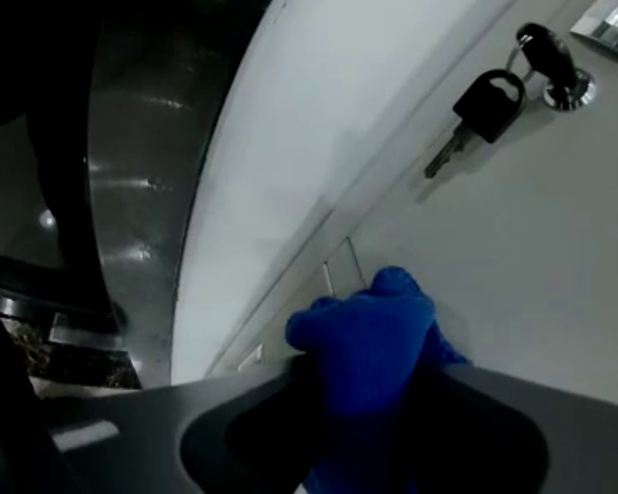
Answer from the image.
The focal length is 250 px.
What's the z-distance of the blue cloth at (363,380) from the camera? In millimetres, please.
Approximately 80 millimetres
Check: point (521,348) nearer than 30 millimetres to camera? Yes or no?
No
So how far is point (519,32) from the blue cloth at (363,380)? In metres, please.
Approximately 0.129 metres
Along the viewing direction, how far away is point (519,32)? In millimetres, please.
Approximately 48 millimetres
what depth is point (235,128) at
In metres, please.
Approximately 0.174 metres
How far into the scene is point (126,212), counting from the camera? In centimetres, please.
Approximately 18.1 centimetres
